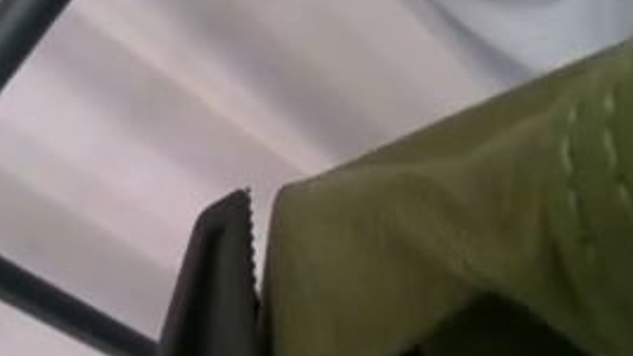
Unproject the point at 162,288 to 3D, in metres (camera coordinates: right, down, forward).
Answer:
(-0.251, 0.178, 1.216)

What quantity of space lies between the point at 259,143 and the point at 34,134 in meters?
0.338

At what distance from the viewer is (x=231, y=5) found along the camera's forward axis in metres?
1.078

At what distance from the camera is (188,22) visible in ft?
3.482

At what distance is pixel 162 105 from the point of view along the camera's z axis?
1.101 metres

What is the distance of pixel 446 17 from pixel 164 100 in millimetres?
618

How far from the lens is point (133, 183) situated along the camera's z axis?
3.724 ft

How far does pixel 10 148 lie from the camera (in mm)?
1035

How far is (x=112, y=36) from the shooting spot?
102.7cm

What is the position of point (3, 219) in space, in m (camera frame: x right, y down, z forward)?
(-0.452, 0.058, 1.059)

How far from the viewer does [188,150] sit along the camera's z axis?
1.148 meters

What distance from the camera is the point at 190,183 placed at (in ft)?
3.847

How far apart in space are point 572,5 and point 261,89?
2.195 feet

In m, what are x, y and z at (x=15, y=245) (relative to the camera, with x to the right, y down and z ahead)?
(-0.439, 0.097, 1.070)

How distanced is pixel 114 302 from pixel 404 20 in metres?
0.614

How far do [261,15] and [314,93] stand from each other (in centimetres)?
14.8

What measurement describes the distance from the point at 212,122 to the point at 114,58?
0.178 meters

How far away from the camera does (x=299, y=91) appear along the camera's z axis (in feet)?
3.850
